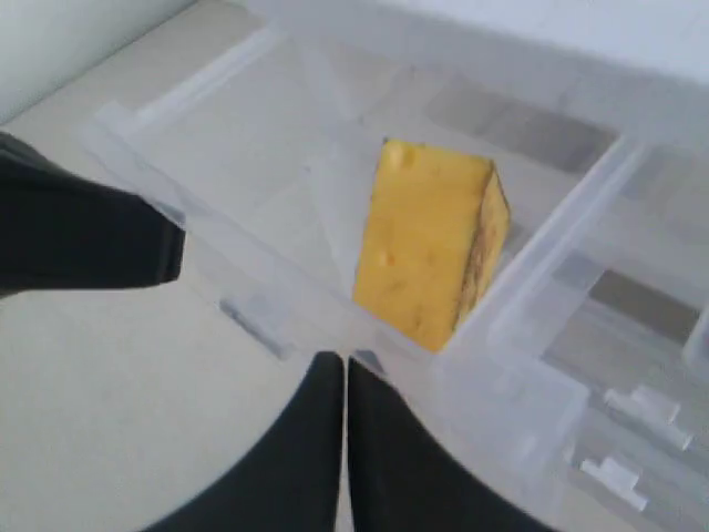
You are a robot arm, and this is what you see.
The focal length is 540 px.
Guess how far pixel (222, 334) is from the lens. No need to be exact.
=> About 40 centimeters.
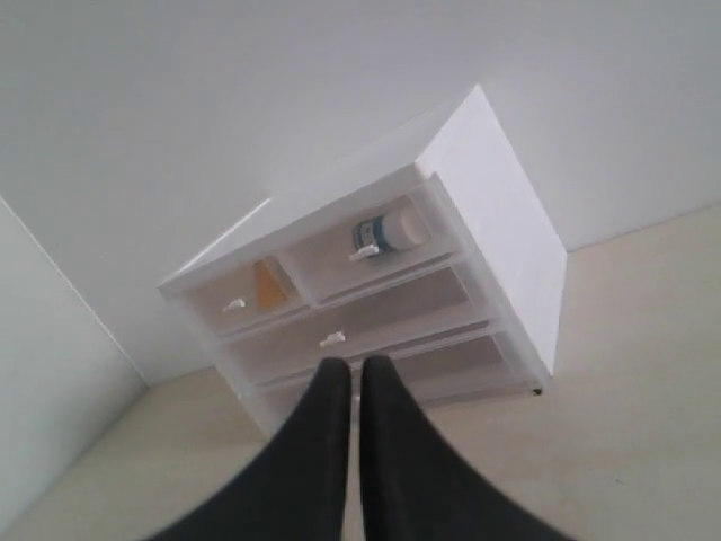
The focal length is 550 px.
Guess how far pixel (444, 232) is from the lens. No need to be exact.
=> About 47 centimeters.
